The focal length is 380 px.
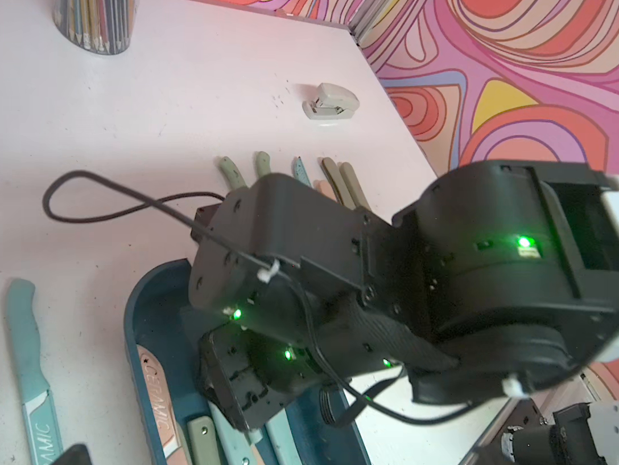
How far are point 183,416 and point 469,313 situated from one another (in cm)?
25.5

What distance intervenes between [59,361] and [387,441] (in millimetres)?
330

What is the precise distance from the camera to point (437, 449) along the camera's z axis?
1.462 feet

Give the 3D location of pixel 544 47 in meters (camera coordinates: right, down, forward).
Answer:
(0.376, -0.279, 0.665)

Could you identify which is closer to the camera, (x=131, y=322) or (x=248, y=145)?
(x=131, y=322)

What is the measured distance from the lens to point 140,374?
0.25 m

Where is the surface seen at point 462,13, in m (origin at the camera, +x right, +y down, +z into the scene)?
(0.275, -0.372, 0.743)

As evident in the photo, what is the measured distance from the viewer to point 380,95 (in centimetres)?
78.1

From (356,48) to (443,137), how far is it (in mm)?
248

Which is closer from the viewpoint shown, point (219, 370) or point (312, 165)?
point (219, 370)

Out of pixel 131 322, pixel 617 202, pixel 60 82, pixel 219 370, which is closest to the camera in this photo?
pixel 617 202

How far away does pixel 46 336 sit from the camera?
275 millimetres

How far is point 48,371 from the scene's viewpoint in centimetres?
26.6

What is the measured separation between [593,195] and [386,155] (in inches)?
20.74

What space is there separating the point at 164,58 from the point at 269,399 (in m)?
0.43

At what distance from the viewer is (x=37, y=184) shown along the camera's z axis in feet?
1.06

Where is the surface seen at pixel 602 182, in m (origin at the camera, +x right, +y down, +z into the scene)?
(0.122, -0.019, 0.173)

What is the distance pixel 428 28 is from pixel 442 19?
3.0 cm

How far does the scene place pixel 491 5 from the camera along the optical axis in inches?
27.87

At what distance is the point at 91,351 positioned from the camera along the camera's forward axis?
288 millimetres

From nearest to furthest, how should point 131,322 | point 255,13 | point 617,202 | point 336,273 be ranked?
point 336,273, point 617,202, point 131,322, point 255,13

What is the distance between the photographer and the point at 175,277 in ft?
0.98

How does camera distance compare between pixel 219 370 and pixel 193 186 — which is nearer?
pixel 219 370
